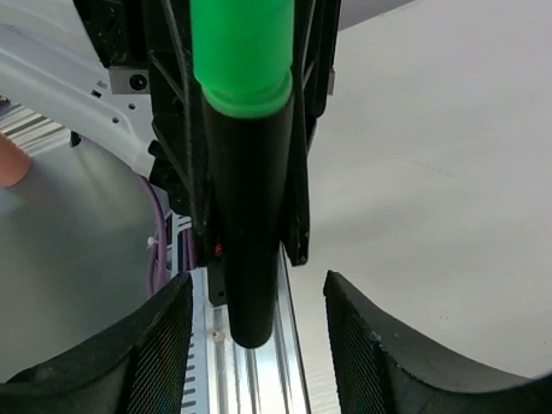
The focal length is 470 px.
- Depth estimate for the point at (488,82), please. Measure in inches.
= 19.7
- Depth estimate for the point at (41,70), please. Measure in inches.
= 14.7
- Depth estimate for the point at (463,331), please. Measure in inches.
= 14.7
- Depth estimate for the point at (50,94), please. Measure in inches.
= 14.8
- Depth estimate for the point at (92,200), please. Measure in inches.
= 24.7
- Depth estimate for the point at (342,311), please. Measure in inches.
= 4.7
